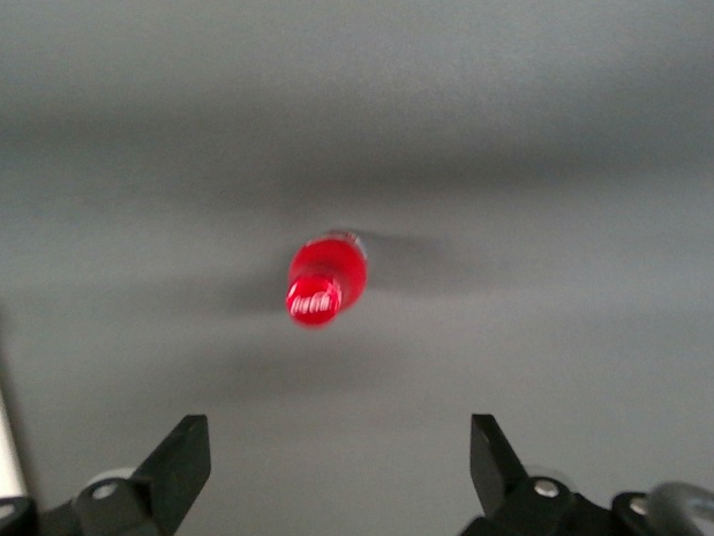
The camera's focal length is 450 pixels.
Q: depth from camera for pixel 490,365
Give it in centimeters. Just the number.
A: 40.5
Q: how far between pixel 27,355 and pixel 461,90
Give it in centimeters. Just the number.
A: 46.0
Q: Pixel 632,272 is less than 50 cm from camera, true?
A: yep
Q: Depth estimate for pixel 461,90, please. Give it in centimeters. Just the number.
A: 37.2
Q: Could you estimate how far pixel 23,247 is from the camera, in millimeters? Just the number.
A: 399
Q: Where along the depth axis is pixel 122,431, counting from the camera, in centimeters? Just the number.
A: 42.2
